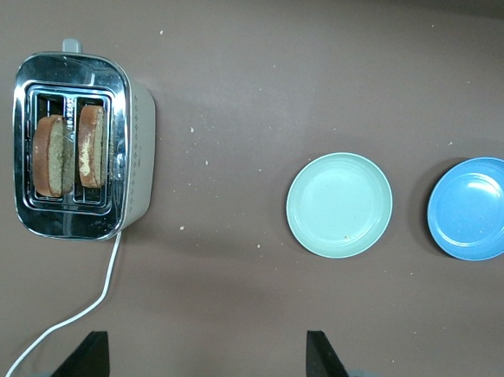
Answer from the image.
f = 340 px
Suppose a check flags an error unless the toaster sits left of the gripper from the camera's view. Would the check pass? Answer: yes
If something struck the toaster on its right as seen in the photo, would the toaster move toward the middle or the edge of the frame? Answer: the edge
